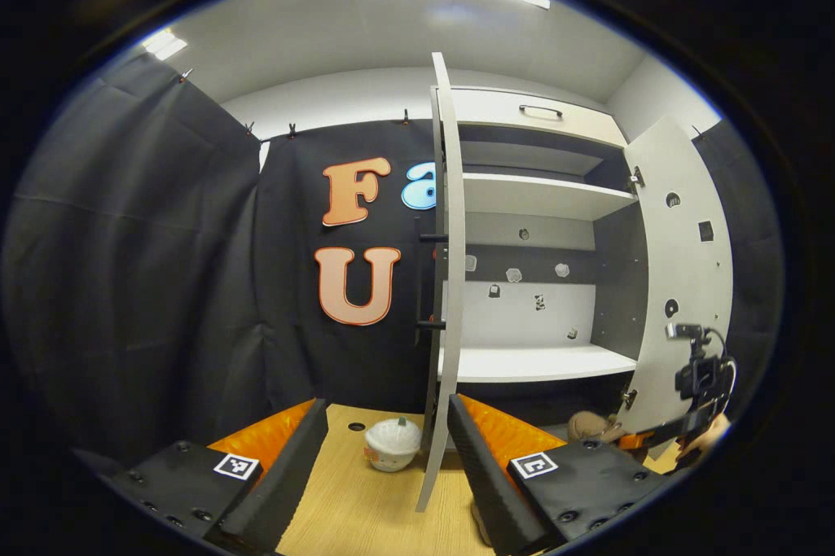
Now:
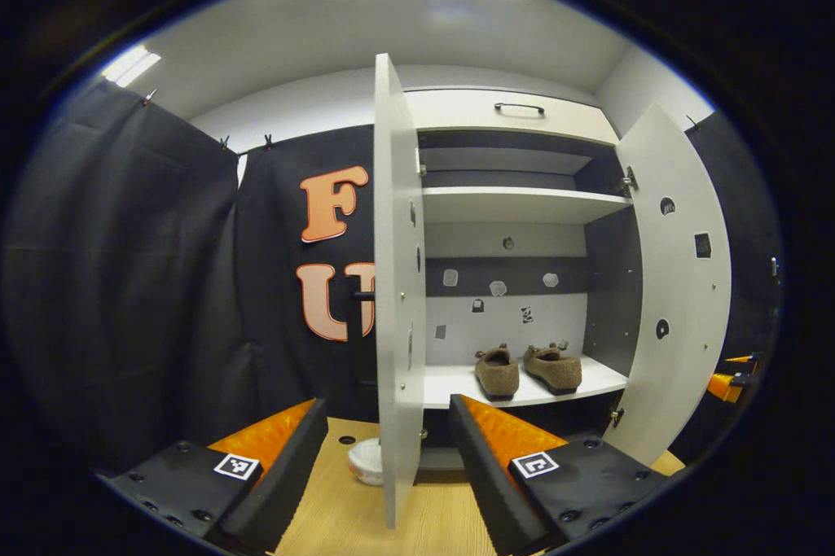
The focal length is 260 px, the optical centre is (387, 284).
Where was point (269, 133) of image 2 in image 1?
[293, 122]
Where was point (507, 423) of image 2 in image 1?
on the gripper
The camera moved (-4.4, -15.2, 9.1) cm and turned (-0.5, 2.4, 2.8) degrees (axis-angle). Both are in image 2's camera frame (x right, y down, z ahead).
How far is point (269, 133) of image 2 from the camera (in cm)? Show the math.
Match in image 1: (293, 122)
Lens distortion: too large to triangulate
Estimated depth: about 104.9 cm
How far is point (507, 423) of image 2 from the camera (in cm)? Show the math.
Match in image 1: it moves with the camera, so can't triangulate
Estimated depth: about 10.0 cm
